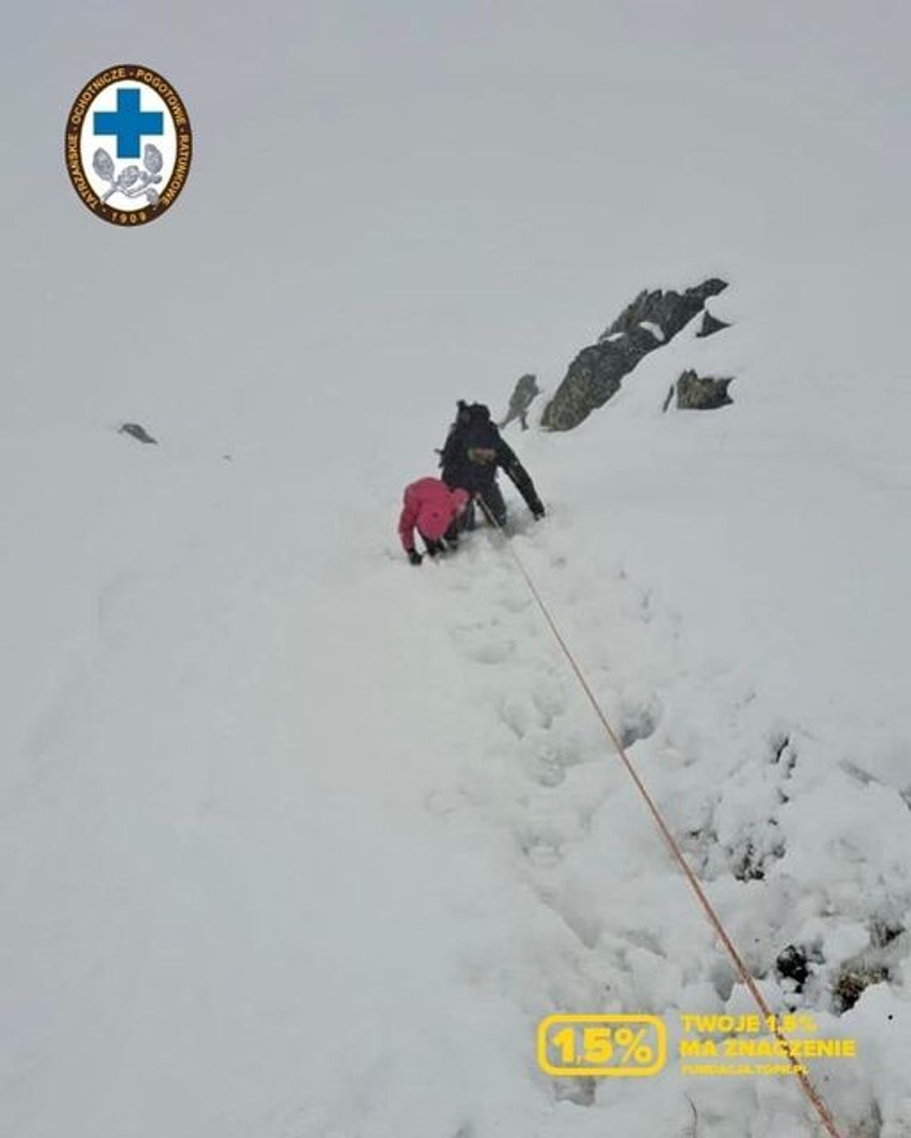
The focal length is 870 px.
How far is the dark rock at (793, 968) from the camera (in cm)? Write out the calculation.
Opposite edges: (779, 953), (808, 978)
Real span ≈ 14.4 cm
Span in pixels = sqrt((808 - 779)^2 + (978 - 953)^2) = 38 px
Depth = focal length * real span / span in pixels = 870 * 14.4 / 38 = 329.7 cm
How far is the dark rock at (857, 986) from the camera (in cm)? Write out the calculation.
Opposite edges: (835, 1005), (886, 967)
Real span ≈ 23.3 cm
Span in pixels = sqrt((886 - 835)^2 + (1005 - 967)^2) = 64 px
Depth = focal length * real span / span in pixels = 870 * 23.3 / 64 = 316.7 cm
